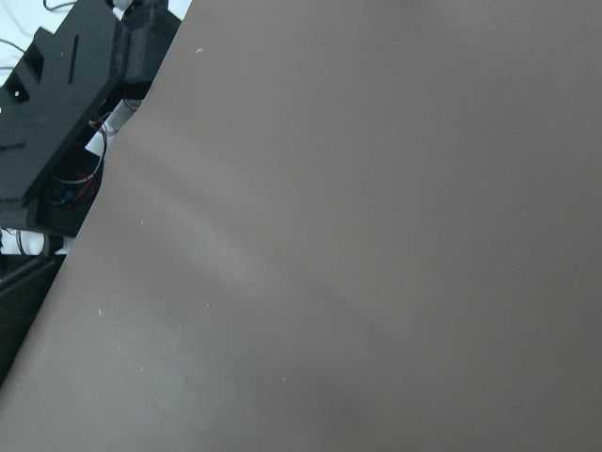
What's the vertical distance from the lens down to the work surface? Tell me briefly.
The camera is at 0.302 m.
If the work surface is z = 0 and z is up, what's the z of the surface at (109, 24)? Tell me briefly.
It's 0.021 m up.
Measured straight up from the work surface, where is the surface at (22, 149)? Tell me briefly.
It's 0.031 m up.
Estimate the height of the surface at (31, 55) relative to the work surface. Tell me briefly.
It's 0.018 m up.
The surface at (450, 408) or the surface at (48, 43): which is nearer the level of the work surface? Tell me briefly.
The surface at (450, 408) is lower.
